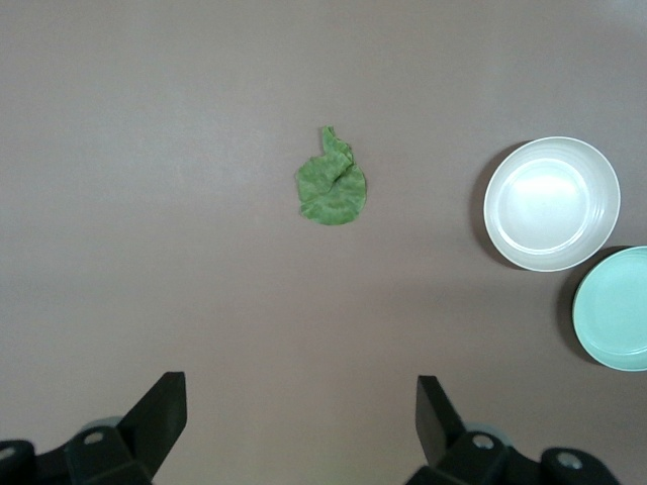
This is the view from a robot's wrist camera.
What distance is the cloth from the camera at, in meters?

I can't see the cloth here.

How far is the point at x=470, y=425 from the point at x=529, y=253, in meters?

0.300 m

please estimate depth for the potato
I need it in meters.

This photo doesn't show any potato.

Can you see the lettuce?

yes

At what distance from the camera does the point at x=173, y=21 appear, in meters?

0.565 m

